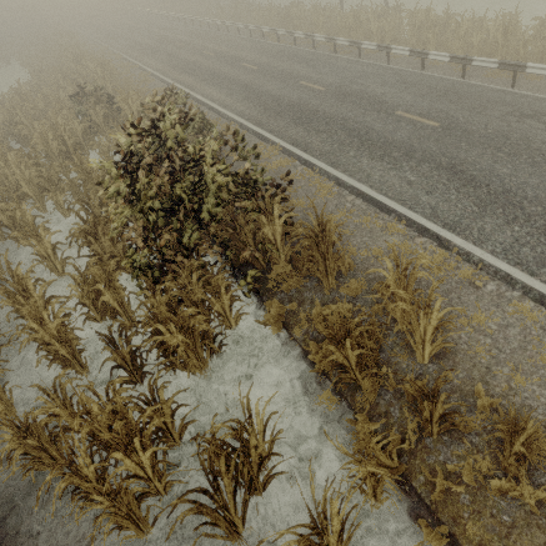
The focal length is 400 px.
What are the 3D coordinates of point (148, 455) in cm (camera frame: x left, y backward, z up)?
(150, -525, -217)

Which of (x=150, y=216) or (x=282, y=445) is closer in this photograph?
(x=282, y=445)

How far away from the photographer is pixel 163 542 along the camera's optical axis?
5.78 meters

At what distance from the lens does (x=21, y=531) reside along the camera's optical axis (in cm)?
624

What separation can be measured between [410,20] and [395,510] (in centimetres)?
2011

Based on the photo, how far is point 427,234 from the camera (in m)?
8.28

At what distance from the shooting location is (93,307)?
338 inches

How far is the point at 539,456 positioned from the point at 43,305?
27.7 ft

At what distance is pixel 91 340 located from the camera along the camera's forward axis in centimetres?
877

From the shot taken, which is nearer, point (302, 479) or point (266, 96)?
point (302, 479)

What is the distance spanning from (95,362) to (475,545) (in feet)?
22.5

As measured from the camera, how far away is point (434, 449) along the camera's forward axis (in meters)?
5.51

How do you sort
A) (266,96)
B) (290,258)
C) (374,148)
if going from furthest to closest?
1. (266,96)
2. (374,148)
3. (290,258)

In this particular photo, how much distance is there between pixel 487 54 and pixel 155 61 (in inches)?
796

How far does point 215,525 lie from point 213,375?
2.82 metres

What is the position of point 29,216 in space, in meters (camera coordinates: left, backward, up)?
(6.58, -11.10, 1.59)

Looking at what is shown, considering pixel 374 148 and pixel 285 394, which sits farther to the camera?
pixel 374 148

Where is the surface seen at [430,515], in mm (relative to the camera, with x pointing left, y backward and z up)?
(-1938, -5181, -2915)

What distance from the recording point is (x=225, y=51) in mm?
23552

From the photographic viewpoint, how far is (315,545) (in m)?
4.23

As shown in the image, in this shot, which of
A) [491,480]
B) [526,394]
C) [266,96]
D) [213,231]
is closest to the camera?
[491,480]

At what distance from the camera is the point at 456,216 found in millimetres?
8314

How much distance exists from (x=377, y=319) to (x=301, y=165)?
6.12 meters
